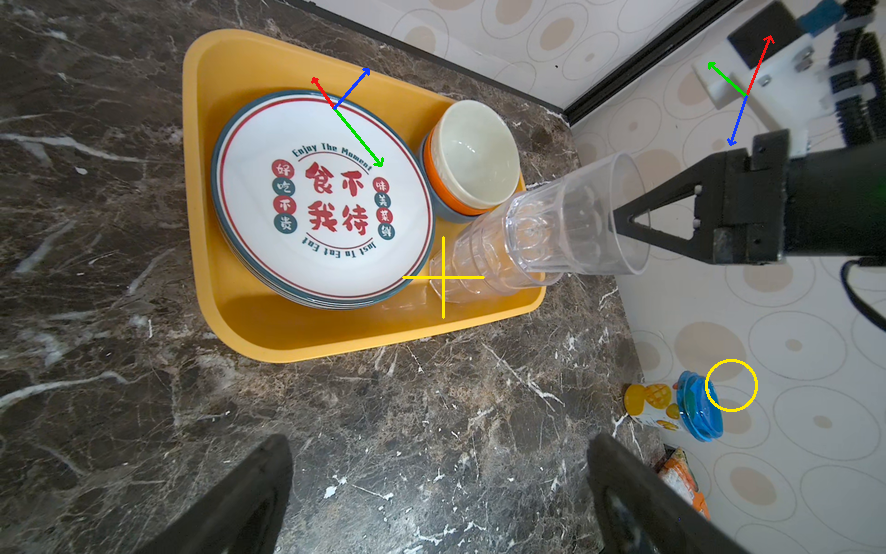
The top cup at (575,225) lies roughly 19 cm from the fingertips.
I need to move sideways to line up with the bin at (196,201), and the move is 15 cm left.
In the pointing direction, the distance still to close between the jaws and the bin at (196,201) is 14 cm.
